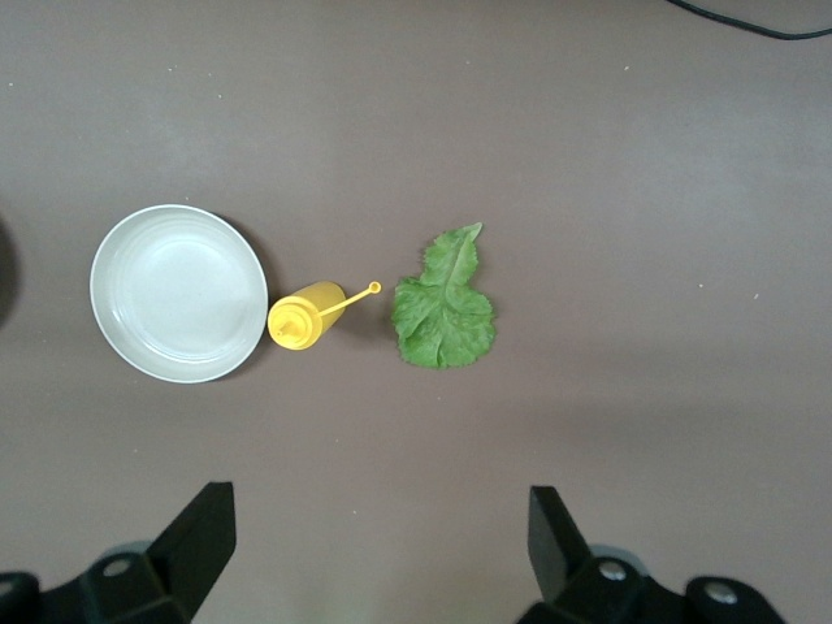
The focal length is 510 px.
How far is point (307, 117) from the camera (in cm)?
54.0
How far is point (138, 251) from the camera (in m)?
0.562
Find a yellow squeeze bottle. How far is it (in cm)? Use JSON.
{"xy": [307, 312], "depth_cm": 42.6}
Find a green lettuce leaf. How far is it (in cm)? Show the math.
Position in the image: (443, 319)
Opposite edges: (433, 243), (450, 366)
Apparent size = sqrt((450 - 433)^2 + (366 - 243)^2) = 124 px
Physical size ≈ 14.1 cm
Distance from the camera = focal length * physical size / apparent size = 510 * 14.1 / 124 = 58.0 cm
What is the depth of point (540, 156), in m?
0.541
